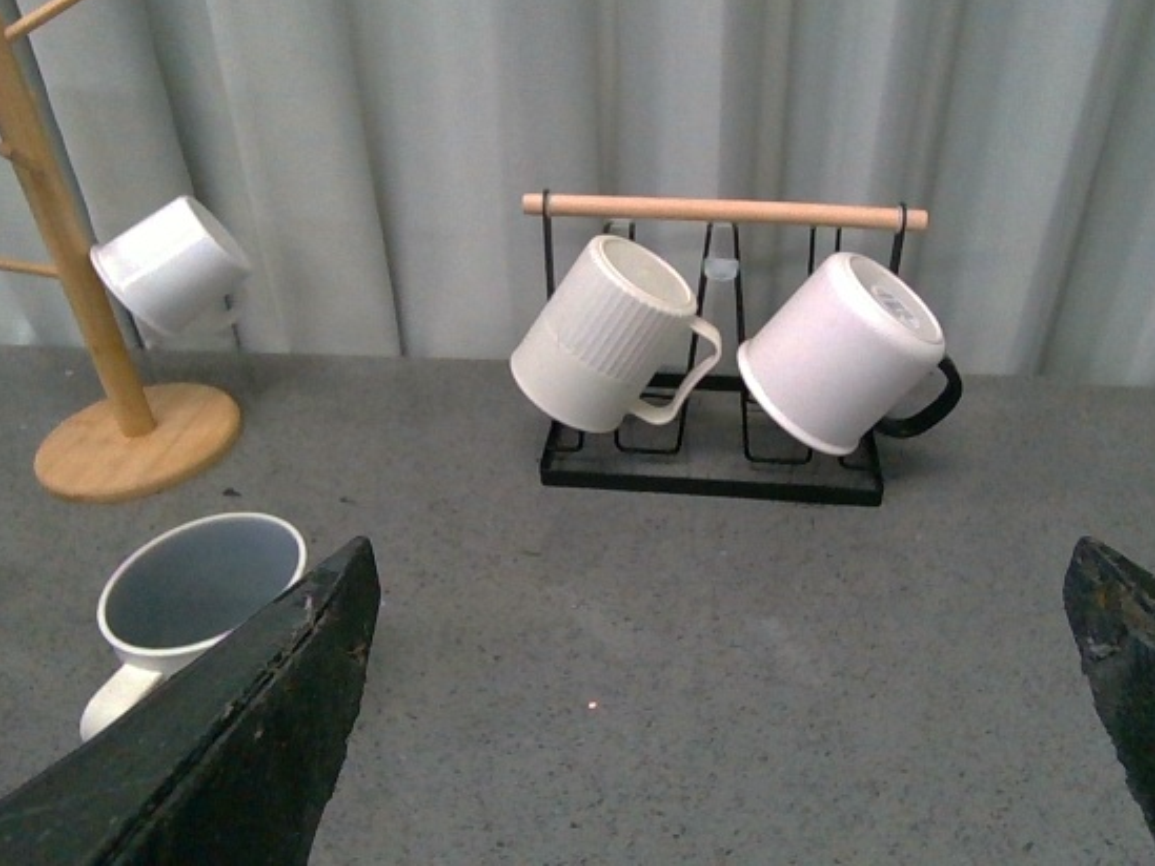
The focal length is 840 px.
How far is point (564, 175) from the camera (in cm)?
62.2
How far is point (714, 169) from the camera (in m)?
0.61
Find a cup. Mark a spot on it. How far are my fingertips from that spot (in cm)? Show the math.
Where the fingertips would meet: at (702, 559), depth: about 10.0 cm
Cup: at (596, 345), depth: about 48.2 cm
Ahead = object depth - fingertip depth = 48.2 - 10.0 = 38.2 cm
Right of the fingertips: about -3.1 cm
Down from the fingertips: about -3.7 cm
Distance = sqrt(ahead^2 + right^2 + down^2) = sqrt(38.2^2 + (-3.1)^2 + (-3.7)^2) = 38.5 cm
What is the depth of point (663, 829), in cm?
35.8
